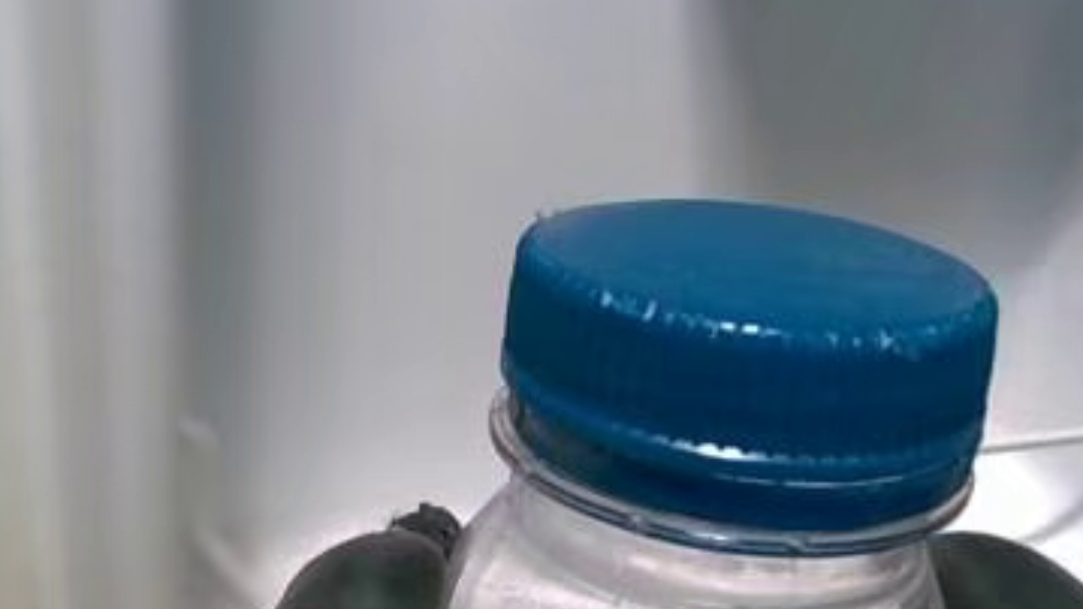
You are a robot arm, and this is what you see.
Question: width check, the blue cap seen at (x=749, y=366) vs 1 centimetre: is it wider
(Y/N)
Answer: Y

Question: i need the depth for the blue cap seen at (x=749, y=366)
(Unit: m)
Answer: 0.067 metres

